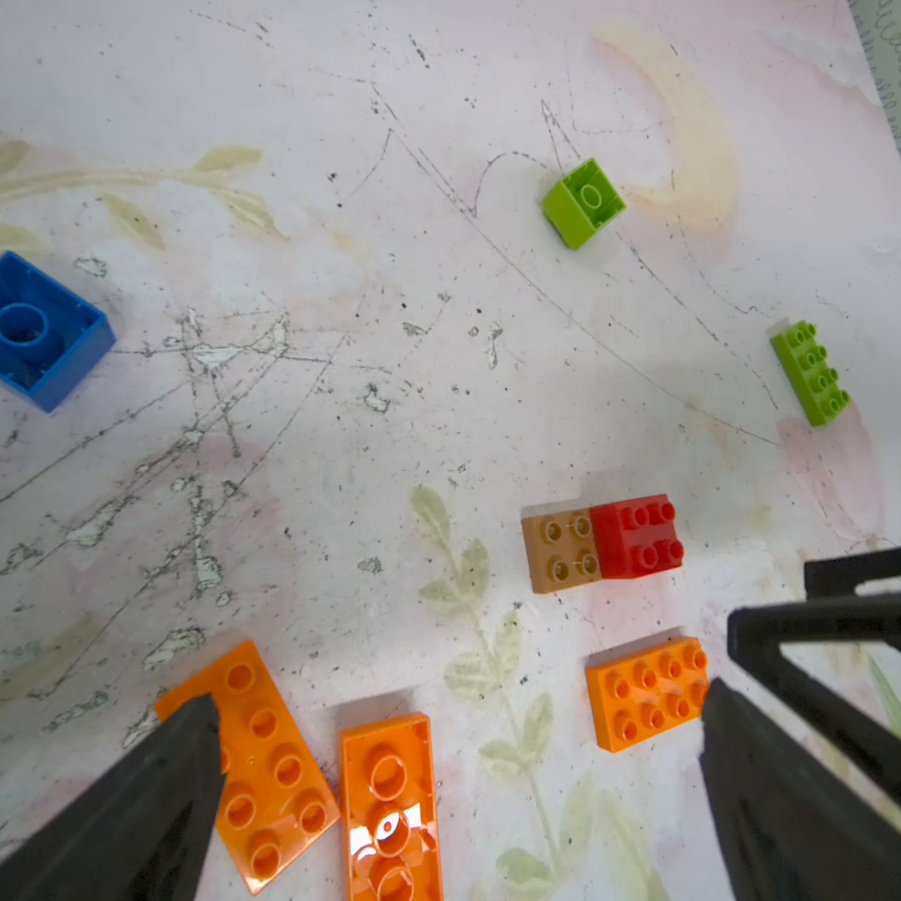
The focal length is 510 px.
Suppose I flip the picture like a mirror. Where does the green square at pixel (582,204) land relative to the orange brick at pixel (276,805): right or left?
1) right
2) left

2

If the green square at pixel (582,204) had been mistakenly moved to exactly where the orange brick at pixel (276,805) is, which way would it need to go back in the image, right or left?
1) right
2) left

1

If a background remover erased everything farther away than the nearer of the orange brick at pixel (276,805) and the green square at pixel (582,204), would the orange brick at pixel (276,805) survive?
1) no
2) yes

2

